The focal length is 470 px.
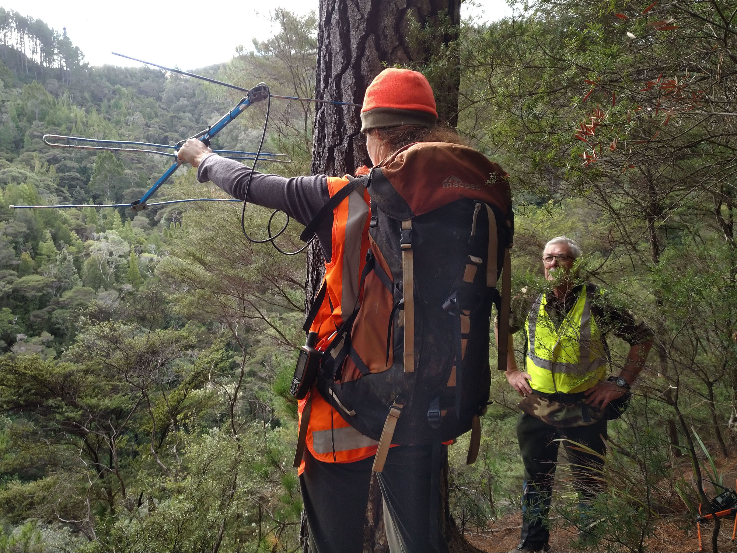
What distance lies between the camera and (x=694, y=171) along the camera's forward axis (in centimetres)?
146

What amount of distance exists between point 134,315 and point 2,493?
4.78 meters

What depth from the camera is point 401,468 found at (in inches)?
45.1

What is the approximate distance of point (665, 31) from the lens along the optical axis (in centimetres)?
117

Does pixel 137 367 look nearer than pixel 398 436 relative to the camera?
No

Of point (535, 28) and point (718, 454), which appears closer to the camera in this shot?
point (535, 28)

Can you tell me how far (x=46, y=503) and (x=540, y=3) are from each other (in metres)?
12.7

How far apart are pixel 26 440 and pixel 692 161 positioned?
14183mm

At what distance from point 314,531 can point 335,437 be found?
269 mm

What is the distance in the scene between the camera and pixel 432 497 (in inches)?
45.0

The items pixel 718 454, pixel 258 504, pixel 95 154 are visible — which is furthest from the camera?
pixel 95 154

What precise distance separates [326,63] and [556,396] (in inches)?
64.2

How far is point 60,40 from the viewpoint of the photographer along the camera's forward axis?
58.3 meters

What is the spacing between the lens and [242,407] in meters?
13.3

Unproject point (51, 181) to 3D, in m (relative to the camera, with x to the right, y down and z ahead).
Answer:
(-21.38, -6.40, 31.24)

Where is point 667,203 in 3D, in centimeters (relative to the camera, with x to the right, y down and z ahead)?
(114, -28, 178)

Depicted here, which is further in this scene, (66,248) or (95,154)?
(95,154)

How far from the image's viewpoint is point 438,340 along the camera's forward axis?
1.07 m

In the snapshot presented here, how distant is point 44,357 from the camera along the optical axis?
19603 mm

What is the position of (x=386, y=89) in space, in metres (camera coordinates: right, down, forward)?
(0.04, -0.48, 1.19)

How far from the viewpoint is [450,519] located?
192 centimetres

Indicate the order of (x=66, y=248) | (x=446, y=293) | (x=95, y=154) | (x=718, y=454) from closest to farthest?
(x=446, y=293), (x=718, y=454), (x=66, y=248), (x=95, y=154)

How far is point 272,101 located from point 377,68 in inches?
172
